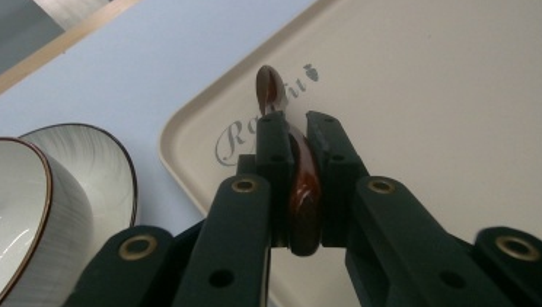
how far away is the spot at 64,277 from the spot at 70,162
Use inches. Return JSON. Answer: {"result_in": 4.6}
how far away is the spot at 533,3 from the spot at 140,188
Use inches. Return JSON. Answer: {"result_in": 12.0}
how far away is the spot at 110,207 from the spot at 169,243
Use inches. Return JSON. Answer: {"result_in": 6.7}
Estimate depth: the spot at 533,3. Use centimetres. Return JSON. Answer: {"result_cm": 21.6}
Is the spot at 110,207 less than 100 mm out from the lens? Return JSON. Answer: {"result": false}
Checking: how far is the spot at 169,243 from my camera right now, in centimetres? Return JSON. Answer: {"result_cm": 6.3}
